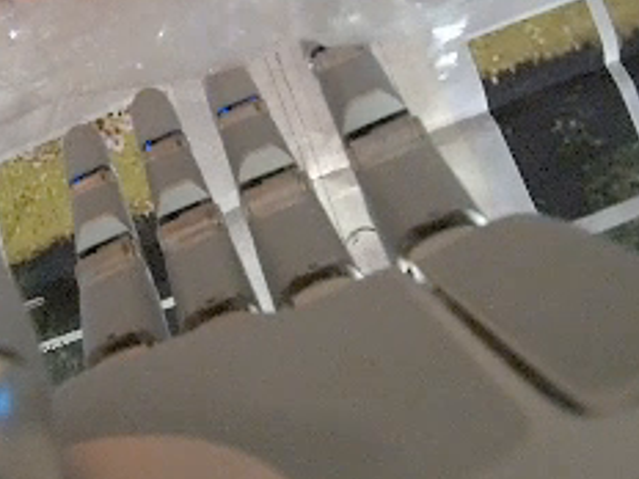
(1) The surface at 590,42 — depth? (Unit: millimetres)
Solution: 456
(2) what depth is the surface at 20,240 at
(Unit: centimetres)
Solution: 41.0
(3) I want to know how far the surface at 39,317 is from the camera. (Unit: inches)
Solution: 16.0
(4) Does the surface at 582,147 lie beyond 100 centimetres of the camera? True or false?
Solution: false
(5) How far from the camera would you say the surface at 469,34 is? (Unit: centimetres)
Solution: 43.6
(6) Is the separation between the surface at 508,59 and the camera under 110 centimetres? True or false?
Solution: true
